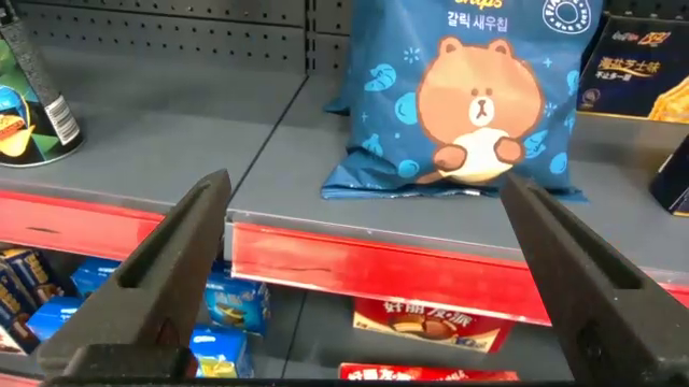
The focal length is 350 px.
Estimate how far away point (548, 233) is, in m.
0.094
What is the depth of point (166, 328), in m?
0.075
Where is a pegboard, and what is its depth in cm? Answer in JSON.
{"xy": [244, 44], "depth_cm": 44.6}
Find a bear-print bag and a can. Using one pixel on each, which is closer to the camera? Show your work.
Bear-print bag: at (458, 97), depth ≈ 22.2 cm
Can: at (41, 135), depth ≈ 27.1 cm
Depths: 22.2 < 27.1
Closer: bear-print bag
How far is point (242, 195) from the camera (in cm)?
25.8
